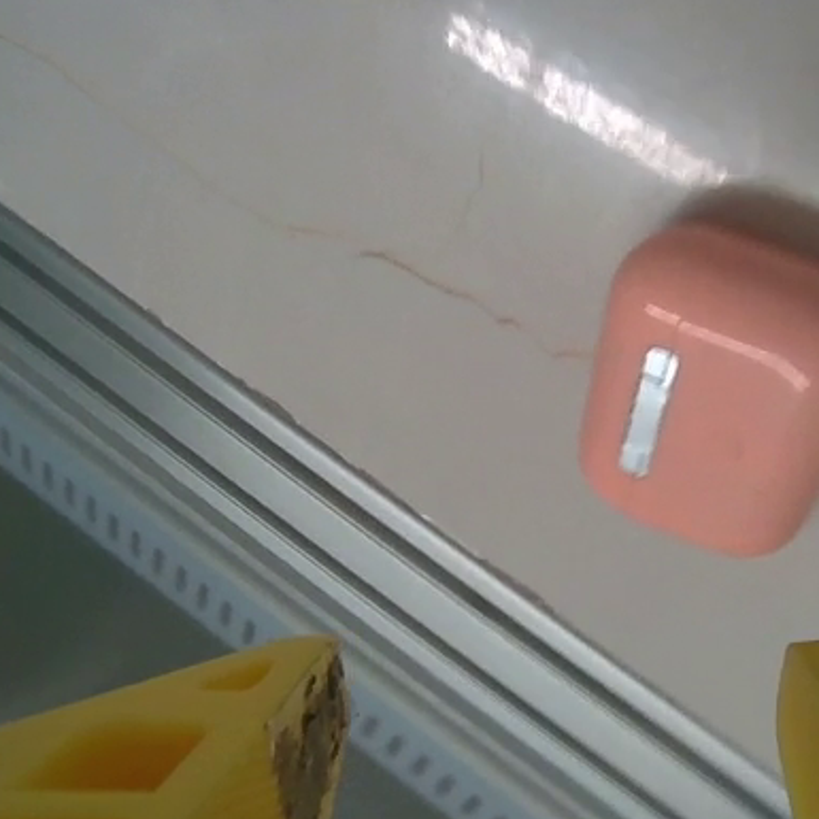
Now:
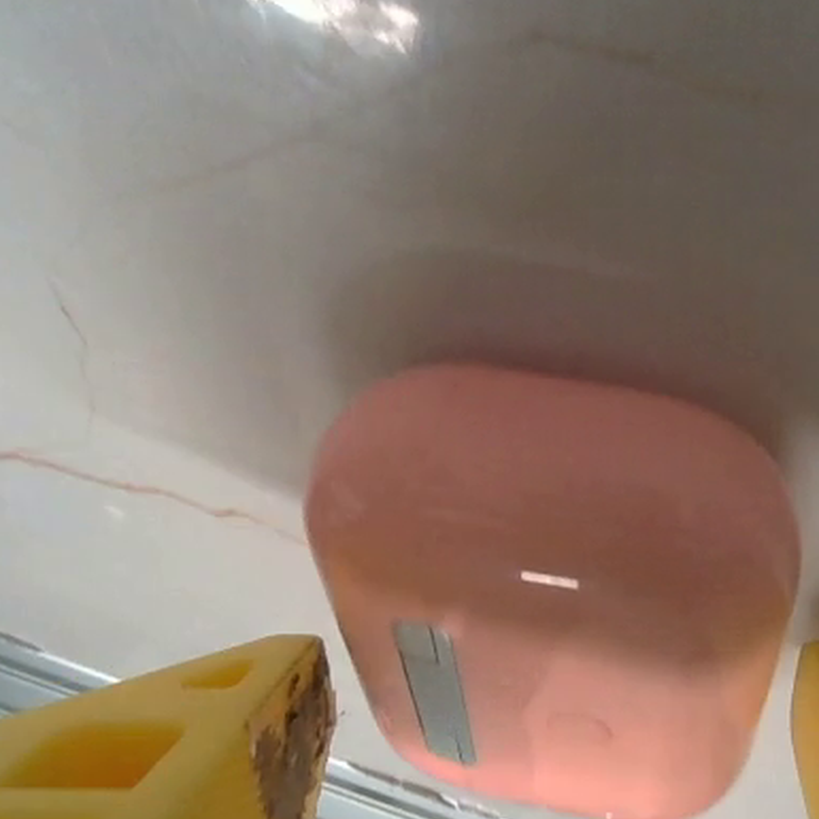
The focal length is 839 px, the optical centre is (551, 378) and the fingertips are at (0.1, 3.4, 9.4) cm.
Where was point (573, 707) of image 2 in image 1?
[727, 427]
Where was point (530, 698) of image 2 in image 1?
[705, 416]
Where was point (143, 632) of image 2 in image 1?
[386, 419]
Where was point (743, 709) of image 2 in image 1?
out of view
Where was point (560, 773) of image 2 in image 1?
[694, 490]
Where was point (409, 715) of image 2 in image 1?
[617, 432]
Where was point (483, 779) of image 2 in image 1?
[639, 497]
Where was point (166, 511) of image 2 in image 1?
[465, 314]
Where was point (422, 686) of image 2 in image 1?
[643, 400]
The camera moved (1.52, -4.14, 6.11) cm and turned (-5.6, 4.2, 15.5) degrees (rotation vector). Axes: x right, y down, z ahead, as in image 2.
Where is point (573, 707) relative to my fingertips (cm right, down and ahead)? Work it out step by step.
In image 1: (727, 427)
Lens distortion: small
Corrected for the turn = (727, 427) rotated by (5.6, -4.2, -15.5) degrees = (660, 306)
Shift in y = 306 − 707 = -401 px
Pixels from centre = 306 − 378 = -72 px
Depth = (focal length × move down − pixels from centre × move ahead) ÷ shift = (839 × (-4.14) − (-72) × 6.11) ÷ (-401) = (-3473.46 − (-439.92)) ÷ (-401) = -3033.54 ÷ (-401) = 7.6 cm
Right of the camera = (x − centre x) × depth ÷ focal length = (573 − 551) × 7.6 ÷ 839 = 0.2 cm
Down from the camera = (y − centre y) × depth ÷ focal length = (707 − 378) × 7.6 ÷ 839 = 3.0 cm
Offset = (right, down, depth) − fingertips = (0.2, 3.0, 7.6) − (0.1, 3.4, 9.4) = (0.1, -0.4, -1.8) cm
Between the fingers? maybe
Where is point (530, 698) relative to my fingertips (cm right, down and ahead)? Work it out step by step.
In image 1: (705, 416)
Lens distortion: small
Corrected for the turn = (705, 416) rotated by (5.6, -4.2, -15.5) degrees = (637, 301)
Shift in y = 301 − 698 = -397 px
Pixels from centre = 301 − 378 = -77 px
Depth = (focal length × move down − pixels from centre × move ahead) ÷ shift = (839 × (-4.14) − (-77) × 6.11) ÷ (-397) = (-3473.46 − (-470.47)) ÷ (-397) = -3002.99 ÷ (-397) = 7.6 cm
Right of the camera = (x − centre x) × depth ÷ focal length = (530 − 551) × 7.6 ÷ 839 = -0.2 cm
Down from the camera = (y − centre y) × depth ÷ focal length = (698 − 378) × 7.6 ÷ 839 = 2.9 cm
Offset = (right, down, depth) − fingertips = (-0.2, 2.9, 7.6) − (0.1, 3.4, 9.4) = (-0.3, -0.5, -1.8) cm
Between the fingers? maybe
